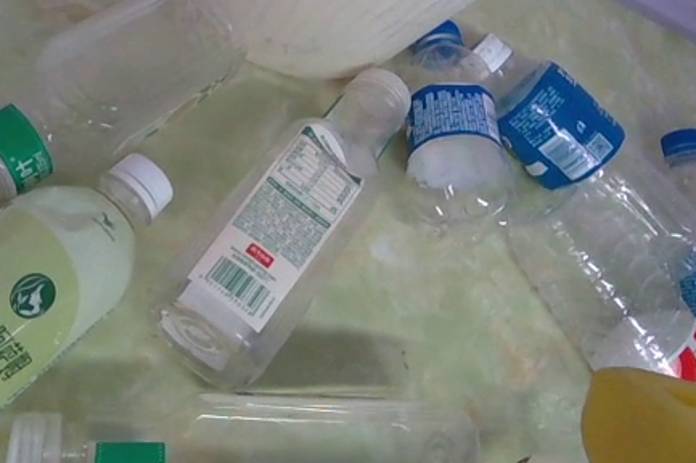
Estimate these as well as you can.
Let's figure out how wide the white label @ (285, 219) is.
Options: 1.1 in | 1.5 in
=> 1.5 in
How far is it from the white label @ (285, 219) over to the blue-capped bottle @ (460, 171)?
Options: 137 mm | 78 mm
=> 137 mm
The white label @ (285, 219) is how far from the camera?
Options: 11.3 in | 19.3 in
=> 11.3 in
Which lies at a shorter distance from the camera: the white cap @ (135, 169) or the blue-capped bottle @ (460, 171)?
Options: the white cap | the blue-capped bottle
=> the white cap
